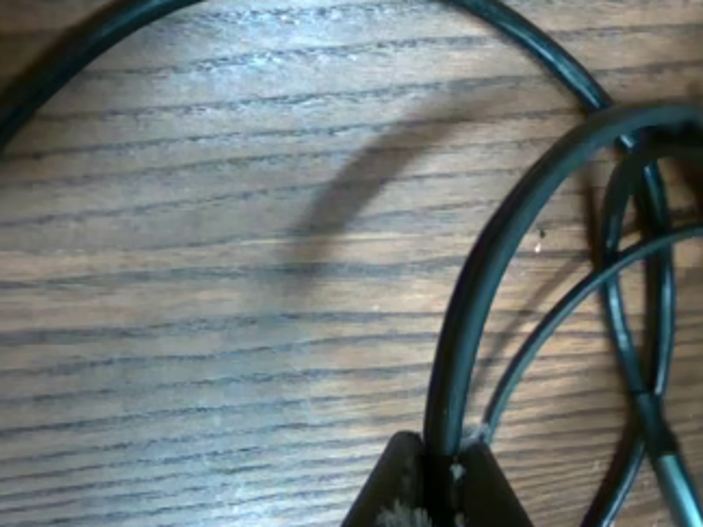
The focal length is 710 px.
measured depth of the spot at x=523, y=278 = 14.9 cm
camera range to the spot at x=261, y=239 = 13.1 cm
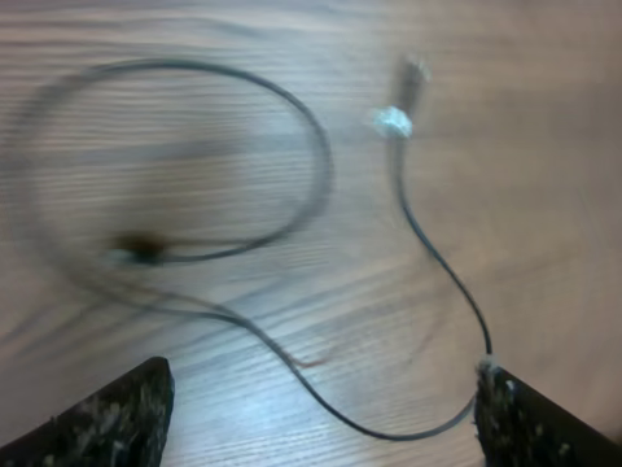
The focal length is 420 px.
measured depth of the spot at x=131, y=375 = 8.2 cm
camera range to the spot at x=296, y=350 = 29.7 cm
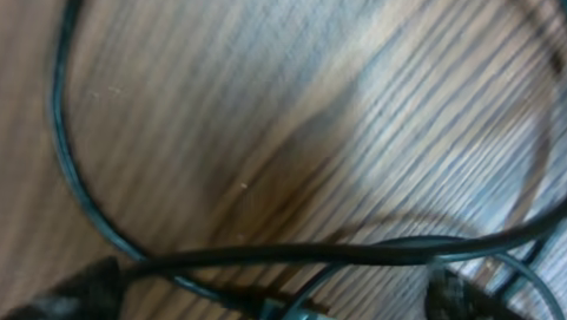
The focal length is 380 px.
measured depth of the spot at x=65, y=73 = 13.8 cm
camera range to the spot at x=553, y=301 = 14.2 cm
